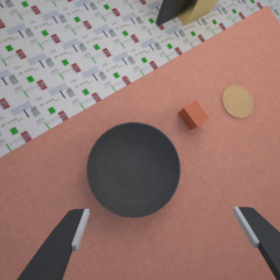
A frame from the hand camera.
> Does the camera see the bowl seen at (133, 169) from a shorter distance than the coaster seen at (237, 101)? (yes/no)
yes
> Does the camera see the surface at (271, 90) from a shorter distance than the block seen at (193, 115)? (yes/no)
no
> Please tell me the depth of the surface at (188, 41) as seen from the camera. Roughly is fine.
around 164 cm
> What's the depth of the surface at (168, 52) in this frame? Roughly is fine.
around 159 cm
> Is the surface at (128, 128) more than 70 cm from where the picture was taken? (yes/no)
no
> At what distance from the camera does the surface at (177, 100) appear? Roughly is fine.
around 48 cm
